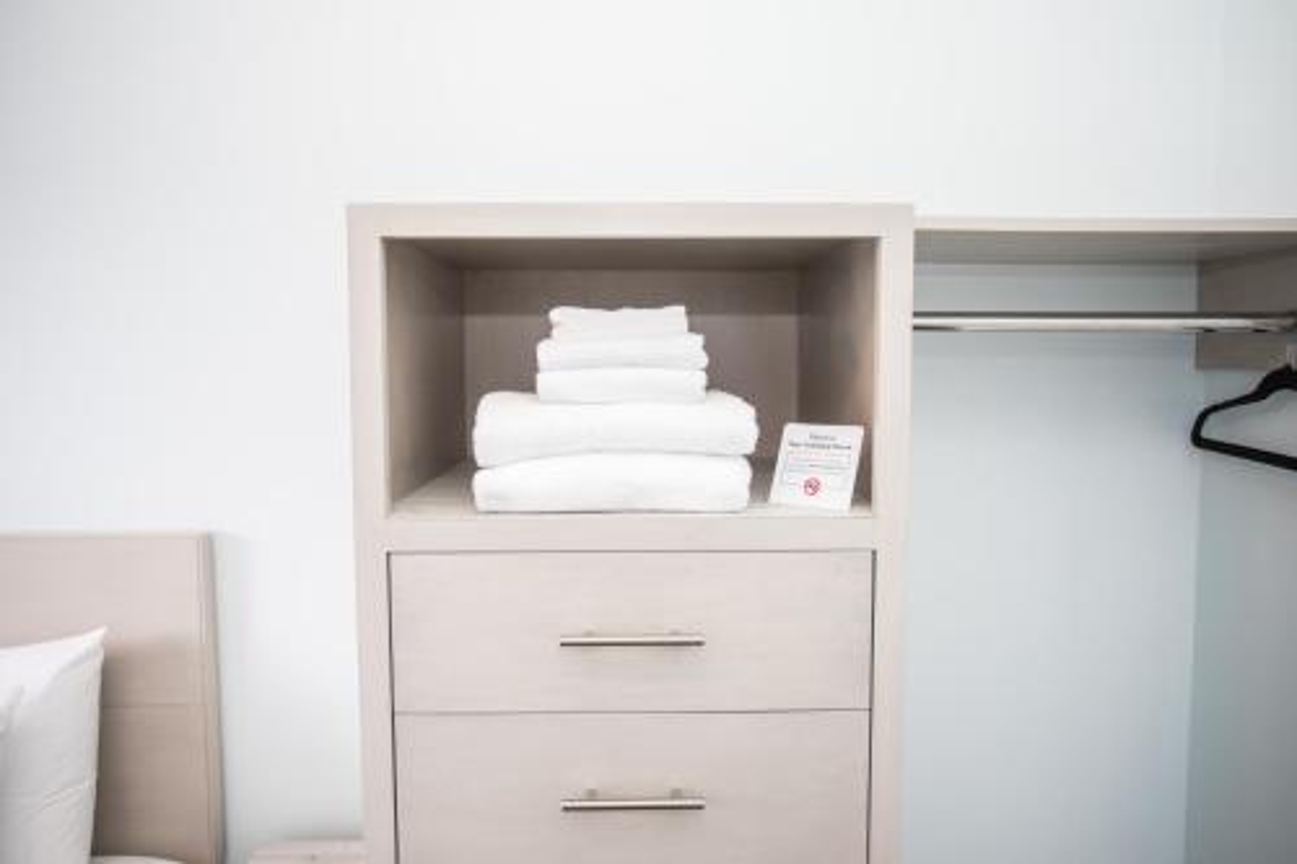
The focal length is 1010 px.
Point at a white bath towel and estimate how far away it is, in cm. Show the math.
Pixel: (608, 429)
Edges: (473, 429), (756, 426)
Span in pixels = √((756 − 473)² + (429 − 426)²) = 283 px
Actual span ≈ 32.3 cm
Depth = focal length × actual span ÷ span in pixels = 1010 × 32.3 ÷ 283 = 115.3 cm
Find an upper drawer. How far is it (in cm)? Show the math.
Pixel: (631, 631)
Edges: (392, 636), (870, 631)
Span in pixels = √((870 − 392)² + (636 − 631)²) = 478 px
Actual span ≈ 53.8 cm
Depth = focal length × actual span ÷ span in pixels = 1010 × 53.8 ÷ 478 = 113.7 cm
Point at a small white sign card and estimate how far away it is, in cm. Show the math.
Pixel: (818, 465)
Edges: (782, 502), (857, 426)
Span in pixels = √((857 − 782)² + (502 − 426)²) = 107 px
Actual span ≈ 12.6 cm
Depth = focal length × actual span ÷ span in pixels = 1010 × 12.6 ÷ 107 = 118.9 cm
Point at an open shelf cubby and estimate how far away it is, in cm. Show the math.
Pixel: (509, 297)
Edges: (374, 364), (878, 328)
Span in pixels = √((878 − 374)² + (364 − 328)²) = 505 px
Actual span ≈ 72.1 cm
Depth = focal length × actual span ÷ span in pixels = 1010 × 72.1 ÷ 505 = 144.2 cm
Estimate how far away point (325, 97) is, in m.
1.60
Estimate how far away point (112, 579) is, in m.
1.56
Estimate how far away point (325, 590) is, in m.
1.67
